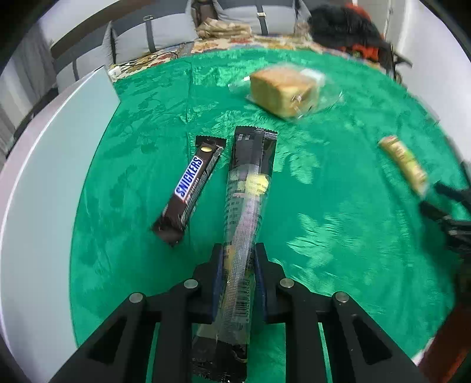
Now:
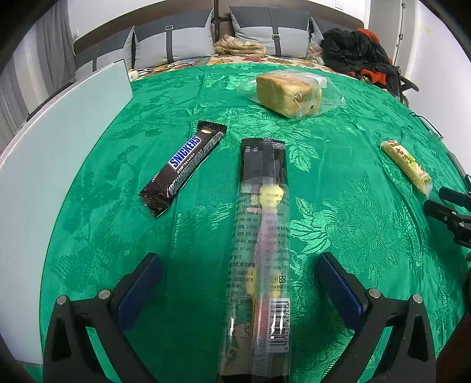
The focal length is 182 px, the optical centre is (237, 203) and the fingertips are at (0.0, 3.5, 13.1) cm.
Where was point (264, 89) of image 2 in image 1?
[259, 89]
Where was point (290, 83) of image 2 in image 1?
[287, 84]
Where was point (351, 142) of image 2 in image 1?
[350, 142]
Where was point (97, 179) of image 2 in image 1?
[103, 206]
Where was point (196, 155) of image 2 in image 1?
[200, 179]
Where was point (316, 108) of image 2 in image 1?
[315, 106]
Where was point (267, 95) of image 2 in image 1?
[263, 96]
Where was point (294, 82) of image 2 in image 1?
[291, 83]
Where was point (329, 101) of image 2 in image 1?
[329, 99]
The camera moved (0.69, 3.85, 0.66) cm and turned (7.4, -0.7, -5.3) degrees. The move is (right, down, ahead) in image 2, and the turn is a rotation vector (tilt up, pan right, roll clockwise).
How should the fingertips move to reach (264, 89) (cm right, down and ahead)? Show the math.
In image 1: (259, 89)
Lens distortion: too large to triangulate
Estimated depth ≈ 21.0 cm
Right of the camera ≈ 3.6 cm
Down from the camera ≈ -15.3 cm
Offset = (right, down, depth) - fingertips = (3.6, -15.3, 21.0) - (0.0, 3.5, 13.1) = (3.6, -18.8, 7.9) cm
Between the fingers? no
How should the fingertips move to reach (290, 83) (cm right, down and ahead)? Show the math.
In image 1: (287, 84)
Lens distortion: too large to triangulate
Estimated depth ≈ 18.1 cm
Right of the camera ≈ 6.4 cm
Down from the camera ≈ -14.6 cm
Offset = (right, down, depth) - fingertips = (6.4, -14.6, 18.1) - (0.0, 3.5, 13.1) = (6.4, -18.1, 5.0) cm
Between the fingers? no
